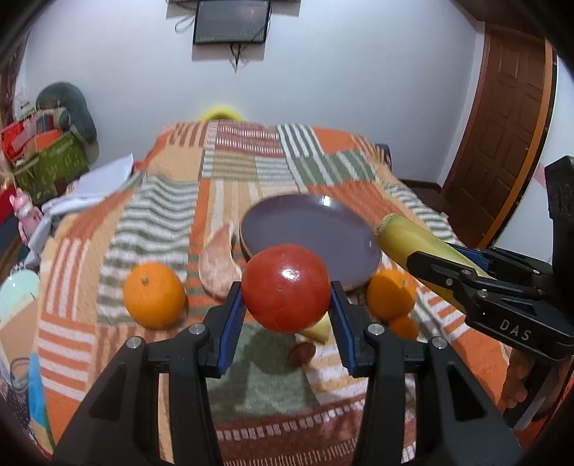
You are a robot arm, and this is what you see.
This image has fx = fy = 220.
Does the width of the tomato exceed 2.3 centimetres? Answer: yes
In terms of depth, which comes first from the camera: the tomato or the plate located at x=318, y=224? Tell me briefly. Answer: Looks like the tomato.
